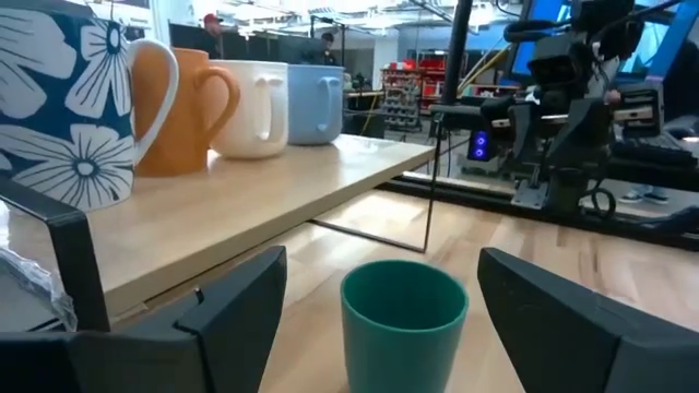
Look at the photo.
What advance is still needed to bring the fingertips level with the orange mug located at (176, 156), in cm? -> 17.9 cm.
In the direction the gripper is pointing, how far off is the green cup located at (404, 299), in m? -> 0.123 m.
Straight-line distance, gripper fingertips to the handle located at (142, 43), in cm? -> 21.6 cm.
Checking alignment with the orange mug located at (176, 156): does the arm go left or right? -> Left.
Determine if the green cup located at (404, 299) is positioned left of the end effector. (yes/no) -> No.
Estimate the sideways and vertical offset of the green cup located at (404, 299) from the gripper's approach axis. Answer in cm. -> Right by 2.8 cm, down by 10.2 cm.
